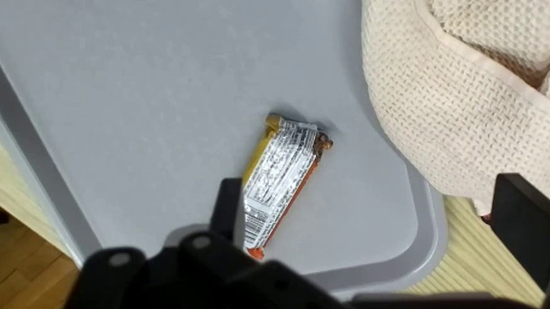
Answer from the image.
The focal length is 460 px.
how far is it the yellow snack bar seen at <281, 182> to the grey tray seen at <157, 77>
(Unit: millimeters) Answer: approximately 116 millimetres
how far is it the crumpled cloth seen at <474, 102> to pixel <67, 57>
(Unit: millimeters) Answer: approximately 277 millimetres
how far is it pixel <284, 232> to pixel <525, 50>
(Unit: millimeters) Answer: approximately 219 millimetres
